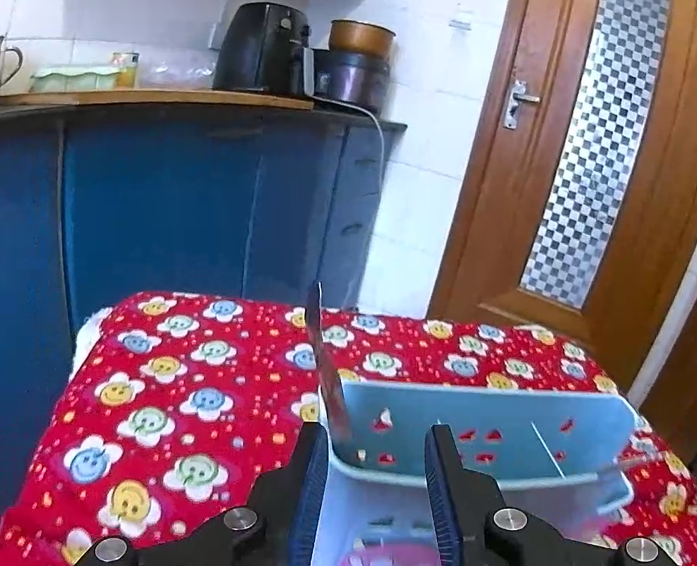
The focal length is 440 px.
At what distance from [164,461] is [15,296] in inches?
16.86

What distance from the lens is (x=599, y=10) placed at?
3.608ft

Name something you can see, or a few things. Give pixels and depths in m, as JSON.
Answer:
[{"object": "table", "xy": [179, 377], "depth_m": 0.339}, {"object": "caddy", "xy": [517, 412], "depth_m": 0.223}]

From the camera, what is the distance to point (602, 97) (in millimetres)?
1197

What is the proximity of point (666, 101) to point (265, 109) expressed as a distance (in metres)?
1.27

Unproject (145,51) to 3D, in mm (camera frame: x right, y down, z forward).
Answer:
(-577, -661, 1014)

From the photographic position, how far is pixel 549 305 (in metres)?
1.47

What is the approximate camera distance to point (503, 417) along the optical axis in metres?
0.22

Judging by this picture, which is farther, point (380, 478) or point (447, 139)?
point (447, 139)

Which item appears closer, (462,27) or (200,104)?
(200,104)

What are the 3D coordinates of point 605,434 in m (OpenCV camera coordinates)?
(0.165, 0.095, 0.233)

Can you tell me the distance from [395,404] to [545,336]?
413 millimetres

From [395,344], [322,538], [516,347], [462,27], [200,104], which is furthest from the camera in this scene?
[462,27]

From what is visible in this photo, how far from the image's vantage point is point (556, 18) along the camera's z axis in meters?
1.18

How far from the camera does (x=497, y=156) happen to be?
140.9cm

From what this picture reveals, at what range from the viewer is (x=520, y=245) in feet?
4.80

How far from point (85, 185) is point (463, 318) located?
1.39 metres

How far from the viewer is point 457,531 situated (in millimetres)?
72
